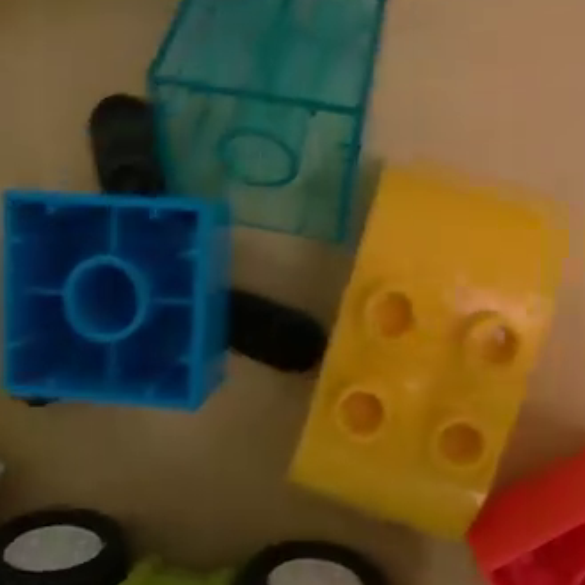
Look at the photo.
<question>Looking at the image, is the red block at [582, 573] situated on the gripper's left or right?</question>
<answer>The answer is right.</answer>
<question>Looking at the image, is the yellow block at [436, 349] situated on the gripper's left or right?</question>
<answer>The answer is right.</answer>
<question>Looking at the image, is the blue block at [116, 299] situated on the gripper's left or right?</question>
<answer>The answer is left.</answer>
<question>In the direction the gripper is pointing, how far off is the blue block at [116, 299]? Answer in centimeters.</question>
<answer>Approx. 3.0 cm.</answer>
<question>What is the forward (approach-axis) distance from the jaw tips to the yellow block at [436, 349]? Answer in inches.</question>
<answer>Approximately 1.0 in.</answer>
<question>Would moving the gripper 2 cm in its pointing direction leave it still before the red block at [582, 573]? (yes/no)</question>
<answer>No.</answer>
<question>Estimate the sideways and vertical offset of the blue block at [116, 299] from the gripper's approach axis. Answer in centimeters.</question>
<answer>You'd move 3.2 cm to the left and 2.3 cm up.</answer>
